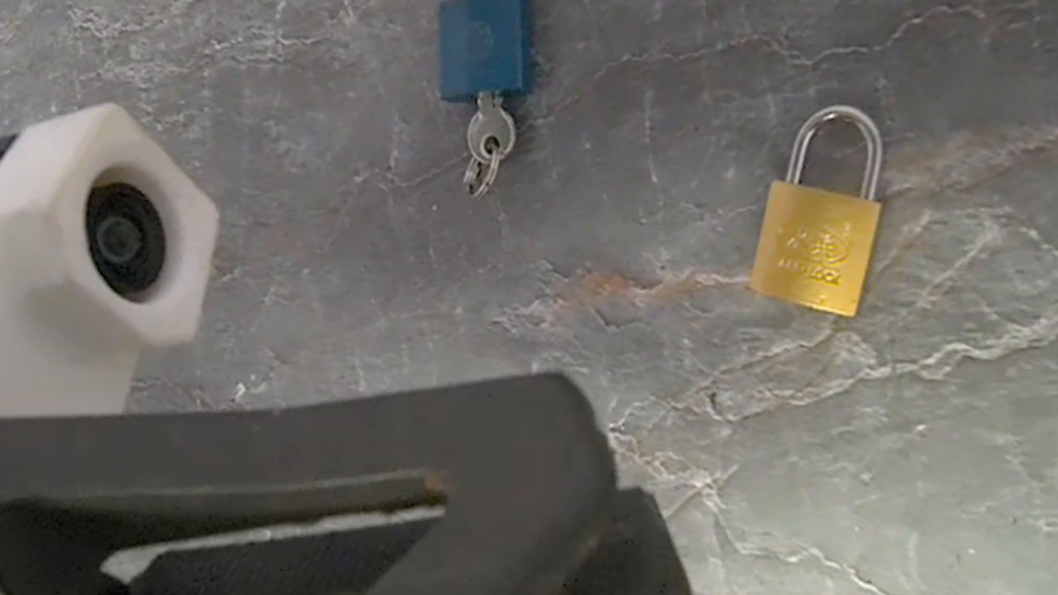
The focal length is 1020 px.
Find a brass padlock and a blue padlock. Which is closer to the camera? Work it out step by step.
Brass padlock: pixel (819, 229), depth: about 22.5 cm
Blue padlock: pixel (486, 20), depth: about 26.7 cm
Depths: 22.5 < 26.7
Closer to the camera: brass padlock
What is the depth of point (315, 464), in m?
0.10
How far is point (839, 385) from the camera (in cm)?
23.4
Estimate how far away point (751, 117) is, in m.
0.24
